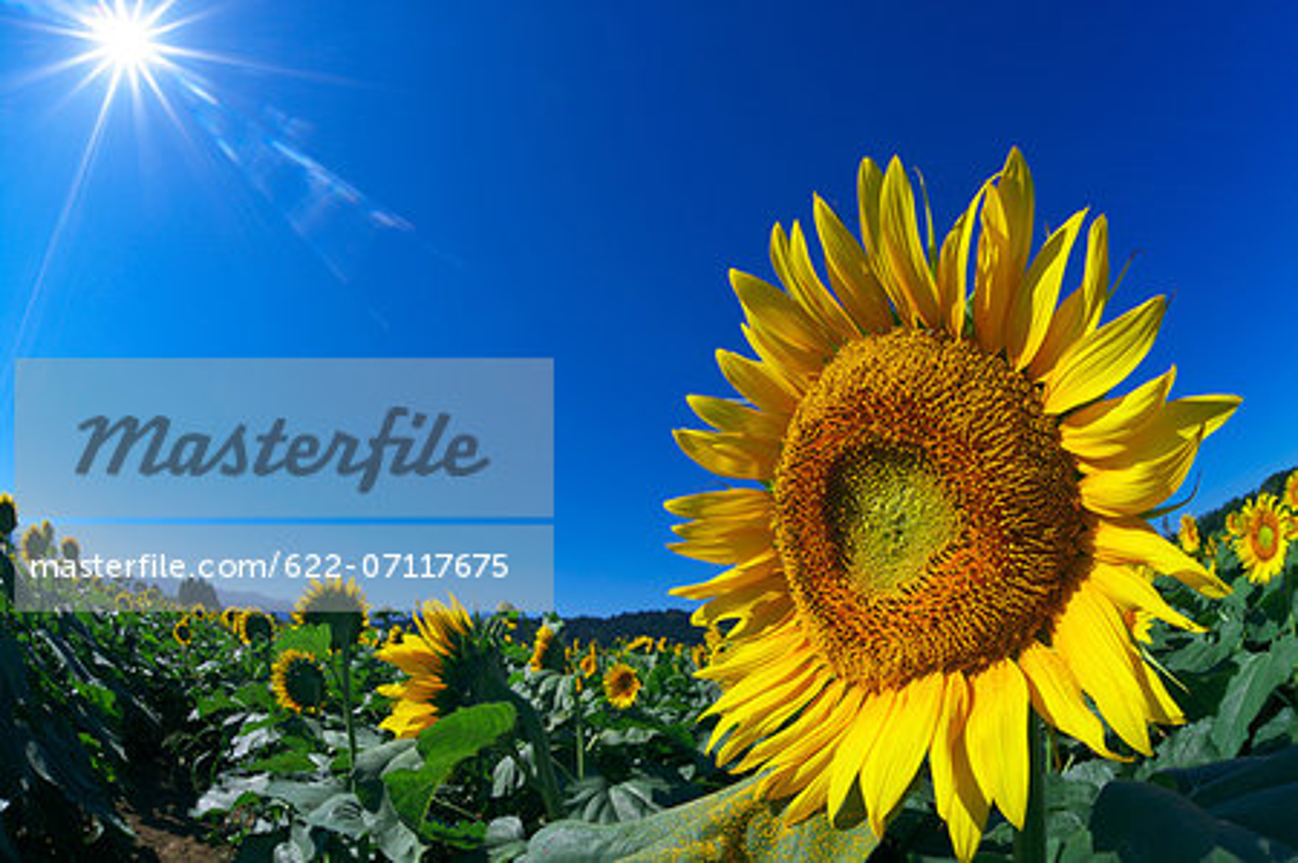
**Question:** How distant is the yellow flower in background at (425, 668) from the large sunflower at (1261, 538) (cm)? Digits only.
**Answer:** 253.1

**Question:** How much distance lies between the spot at (823, 474) and the spot at (858, 549), point to point (cm)? Digits only.
**Answer:** 6.3

**Question:** Which is at less depth: the yellow flower in background at (425, 668) or the large sunflower at (1261, 538)?
**Answer:** yellow flower in background

